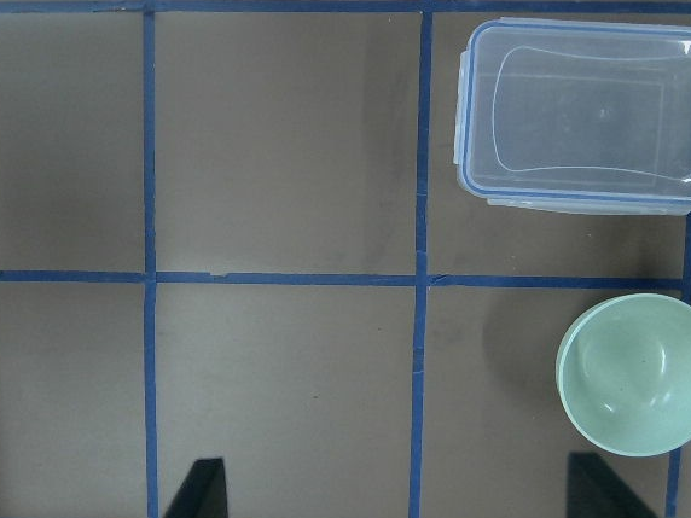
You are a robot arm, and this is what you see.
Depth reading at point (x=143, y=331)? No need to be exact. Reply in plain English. That's 517 mm.
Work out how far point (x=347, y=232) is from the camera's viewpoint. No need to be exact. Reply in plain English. 504 mm from the camera.
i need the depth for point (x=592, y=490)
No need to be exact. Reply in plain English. Around 128 mm.
